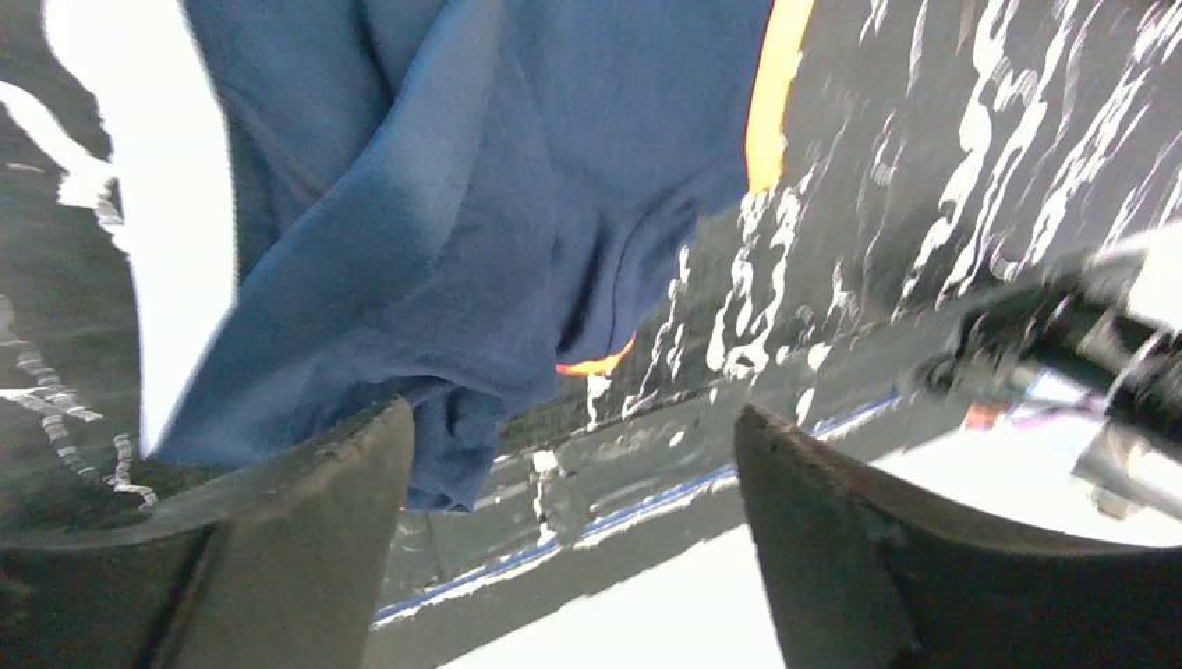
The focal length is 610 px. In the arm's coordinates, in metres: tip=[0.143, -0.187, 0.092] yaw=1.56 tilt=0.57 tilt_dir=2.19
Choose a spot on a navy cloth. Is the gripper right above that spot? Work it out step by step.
Navy cloth: at (485, 145)
Going straight down, the gripper lands at: (506, 332)
Gap right in the picture ≈ 0.000 m
Gap up in the picture ≈ 0.054 m
Picture right, in the arm's axes = (cos(yaw), sin(yaw)) = (cos(1.56), sin(1.56)) = (0.011, 1.000)
Picture up, in the arm's axes = (-sin(yaw), cos(yaw)) = (-1.000, 0.011)
Move = gap right × picture right + gap up × picture up = 0.000 × (0.011, 1.000) + 0.054 × (-1.000, 0.011) = (-0.054, 0.001) m
Target = tip + move = (0.143, -0.187) + (-0.054, 0.001) = (0.089, -0.186) m
Distance to move = √((-0.054)² + 0.001²) = 0.054 m
Lined up (within 0.02 m)? 0.054 ≥ 0.02, so no
